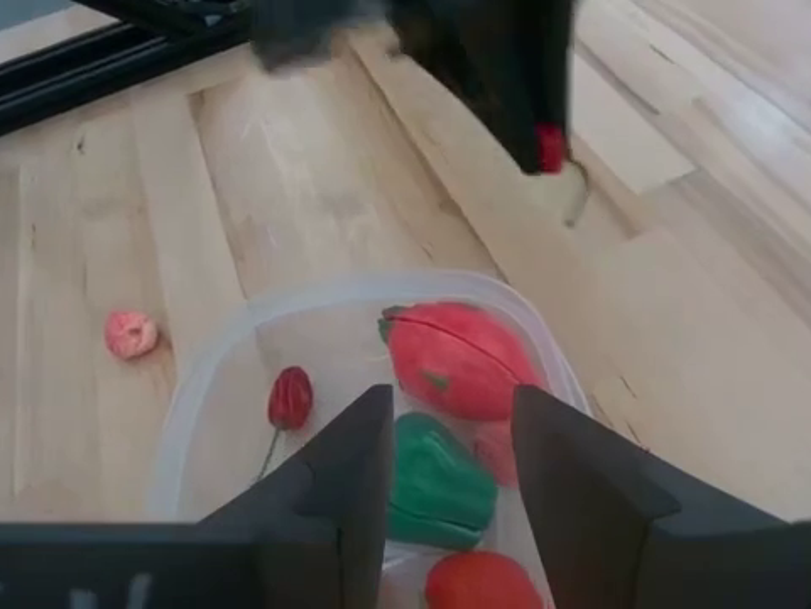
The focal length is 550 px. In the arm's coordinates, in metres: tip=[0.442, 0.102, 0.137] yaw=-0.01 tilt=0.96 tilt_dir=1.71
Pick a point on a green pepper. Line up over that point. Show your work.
Green pepper: pixel (438, 482)
Where the gripper would land: (504, 541)
Offset right in the image: about -0.019 m
Offset up in the image: about 0.012 m
Image right, in the arm's axes = (cos(yaw), sin(yaw)) = (cos(-0.01), sin(-0.01)) = (1.000, -0.010)
Image up, in the arm's axes = (-sin(yaw), cos(yaw)) = (0.010, 1.000)
Move = offset right * image right + offset up * image up = -0.019 * (1.000, -0.010) + 0.012 * (0.010, 1.000) = (-0.019, 0.012) m
Target = tip + move = (0.442, 0.102) + (-0.019, 0.012) = (0.423, 0.114) m
Distance to move = sqrt((-0.019)^2 + 0.012^2) = 0.022 m
Lined up to begin with (within 0.02 m)? 0.022 >= 0.02, so no
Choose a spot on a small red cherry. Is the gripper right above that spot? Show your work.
Small red cherry: pixel (288, 398)
Where the gripper would land: (504, 541)
Offset right in the image: about -0.092 m
Offset up in the image: about 0.060 m
Image right, in the arm's axes = (cos(yaw), sin(yaw)) = (cos(-0.01), sin(-0.01)) = (1.000, -0.010)
Image up, in the arm's axes = (-sin(yaw), cos(yaw)) = (0.010, 1.000)
Move = offset right * image right + offset up * image up = -0.092 * (1.000, -0.010) + 0.060 * (0.010, 1.000) = (-0.091, 0.061) m
Target = tip + move = (0.442, 0.102) + (-0.091, 0.061) = (0.351, 0.163) m
Distance to move = sqrt((-0.091)^2 + 0.061^2) = 0.110 m
Lined up (within 0.02 m)? 0.110 >= 0.02, so no
